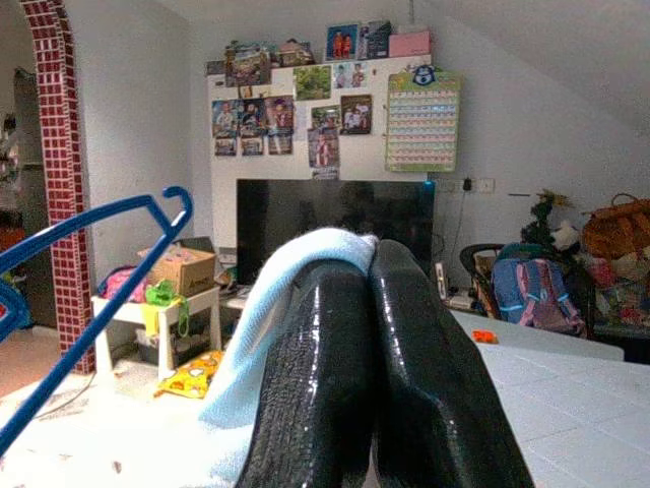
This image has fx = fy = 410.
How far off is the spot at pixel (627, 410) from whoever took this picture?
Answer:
52.5 centimeters
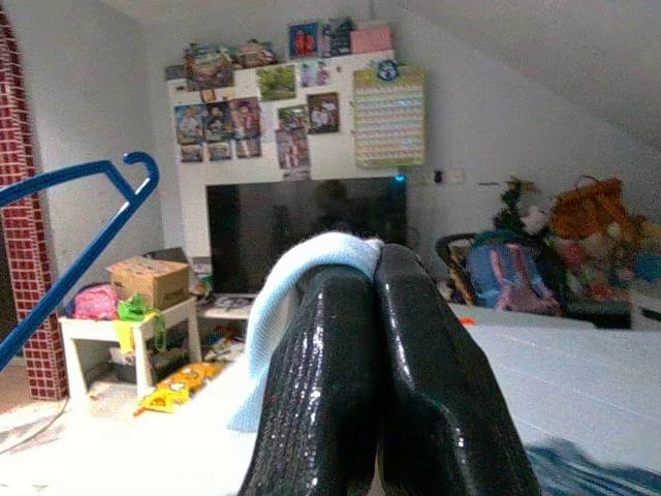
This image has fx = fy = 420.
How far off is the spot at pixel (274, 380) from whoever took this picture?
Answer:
6.4 centimeters
